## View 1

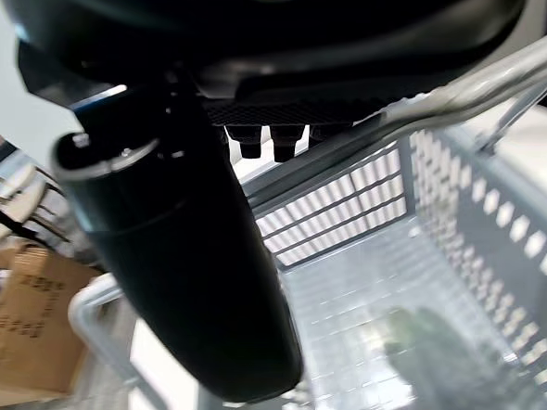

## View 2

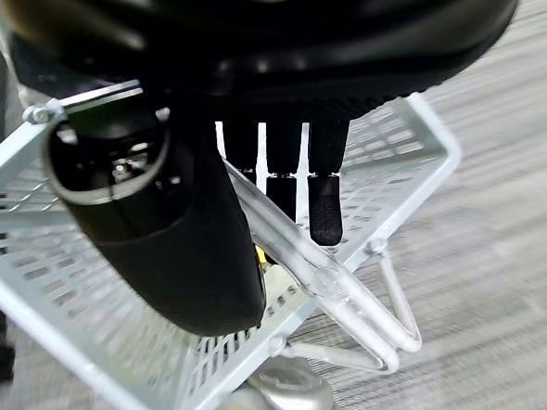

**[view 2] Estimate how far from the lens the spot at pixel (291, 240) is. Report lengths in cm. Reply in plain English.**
Somewhere near 10.9 cm.

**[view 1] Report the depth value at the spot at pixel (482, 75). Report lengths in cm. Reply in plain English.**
Somewhere near 11.3 cm.

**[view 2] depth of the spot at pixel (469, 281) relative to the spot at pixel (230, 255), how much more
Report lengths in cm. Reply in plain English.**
50.9 cm more distance.

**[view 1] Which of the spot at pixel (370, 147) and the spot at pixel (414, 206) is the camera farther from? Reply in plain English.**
It would be the spot at pixel (414, 206).

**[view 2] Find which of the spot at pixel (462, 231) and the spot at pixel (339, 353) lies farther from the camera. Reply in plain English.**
That would be the spot at pixel (462, 231).

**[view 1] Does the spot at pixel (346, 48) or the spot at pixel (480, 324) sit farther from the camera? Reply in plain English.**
The spot at pixel (480, 324), by depth.

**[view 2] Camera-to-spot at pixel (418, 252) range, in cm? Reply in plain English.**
Somewhere near 62.0 cm.

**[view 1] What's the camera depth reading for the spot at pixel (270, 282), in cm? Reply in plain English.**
Somewhere near 7.0 cm.

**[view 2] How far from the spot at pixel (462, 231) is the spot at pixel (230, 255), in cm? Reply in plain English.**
I'd say 69.7 cm.

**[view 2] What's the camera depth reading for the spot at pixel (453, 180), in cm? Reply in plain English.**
67.2 cm or so.

